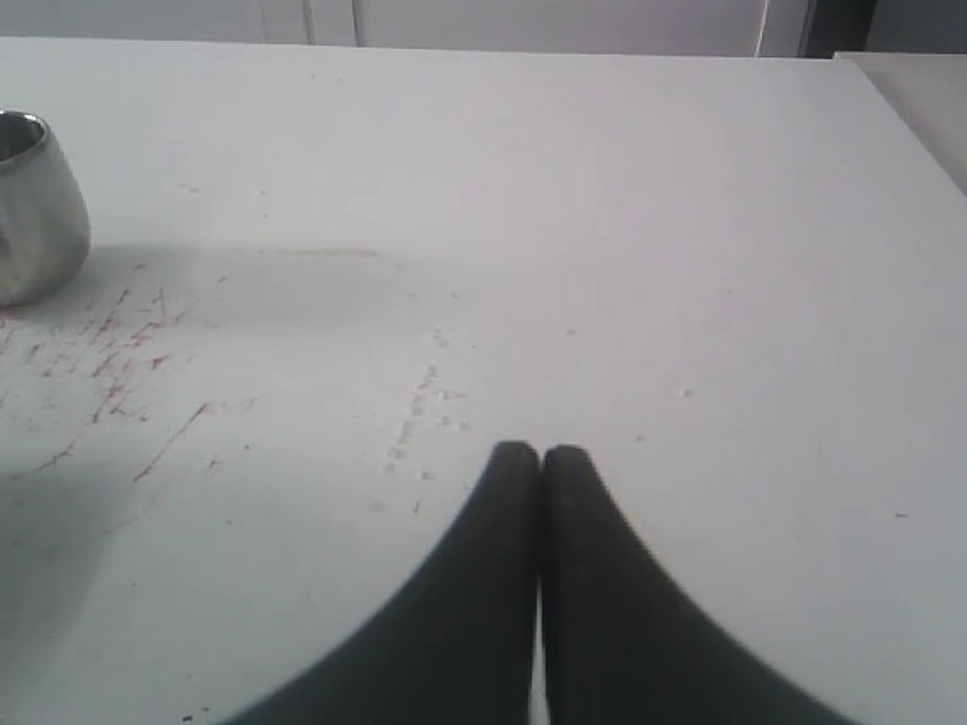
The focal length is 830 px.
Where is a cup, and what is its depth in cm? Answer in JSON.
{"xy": [36, 209], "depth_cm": 38.4}
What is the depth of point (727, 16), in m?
1.151
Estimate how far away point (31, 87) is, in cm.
64.0
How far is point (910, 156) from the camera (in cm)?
55.9
